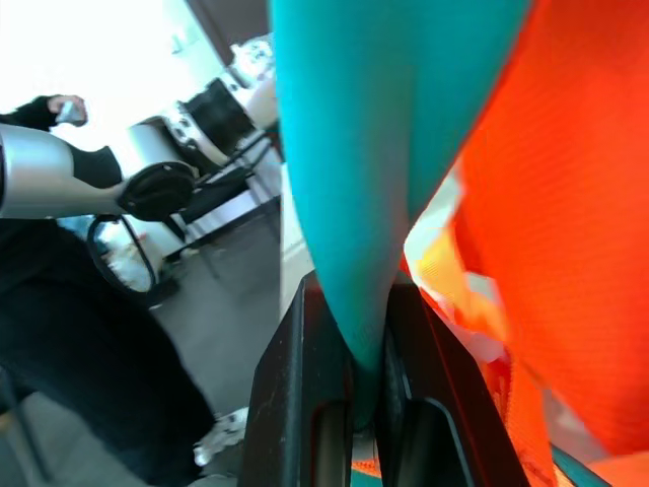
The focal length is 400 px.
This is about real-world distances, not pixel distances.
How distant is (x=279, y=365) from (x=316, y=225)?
2.2cm

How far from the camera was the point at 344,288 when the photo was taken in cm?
6.2

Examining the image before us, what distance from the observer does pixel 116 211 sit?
31.8cm

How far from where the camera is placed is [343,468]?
6.1 centimetres

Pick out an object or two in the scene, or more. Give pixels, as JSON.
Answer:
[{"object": "teal strap", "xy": [380, 183]}]

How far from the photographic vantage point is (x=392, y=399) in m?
0.06

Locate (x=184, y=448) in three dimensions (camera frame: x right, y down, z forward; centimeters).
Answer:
(-31.1, 47.3, 91.3)

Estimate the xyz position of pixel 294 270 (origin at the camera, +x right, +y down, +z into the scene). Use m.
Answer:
(-0.021, 0.023, 0.339)

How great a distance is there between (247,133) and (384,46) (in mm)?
310

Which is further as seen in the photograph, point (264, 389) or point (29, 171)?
point (29, 171)

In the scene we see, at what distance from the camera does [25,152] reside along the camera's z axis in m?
0.26

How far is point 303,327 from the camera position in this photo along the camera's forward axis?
0.06 metres

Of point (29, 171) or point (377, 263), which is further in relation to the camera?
point (29, 171)

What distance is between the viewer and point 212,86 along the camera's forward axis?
0.34m

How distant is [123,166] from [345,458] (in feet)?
1.01

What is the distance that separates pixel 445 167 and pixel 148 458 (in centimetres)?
101.3

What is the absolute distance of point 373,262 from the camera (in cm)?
6.1
